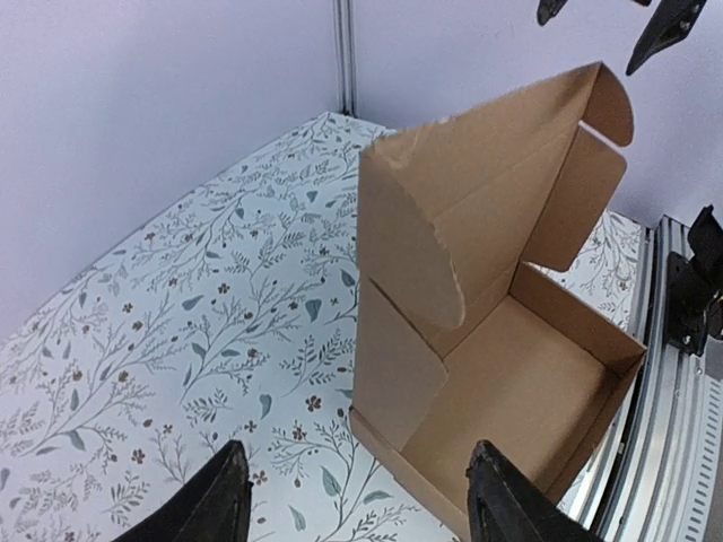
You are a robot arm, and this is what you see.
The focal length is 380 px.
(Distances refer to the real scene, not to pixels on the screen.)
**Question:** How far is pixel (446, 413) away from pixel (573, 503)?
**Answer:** approx. 16.1 cm

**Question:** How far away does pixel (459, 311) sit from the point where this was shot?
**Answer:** approx. 13.6 cm

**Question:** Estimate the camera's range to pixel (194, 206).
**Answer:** approx. 60.5 cm

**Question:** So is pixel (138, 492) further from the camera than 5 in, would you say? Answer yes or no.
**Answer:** yes

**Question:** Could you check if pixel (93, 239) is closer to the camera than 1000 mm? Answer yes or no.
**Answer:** yes

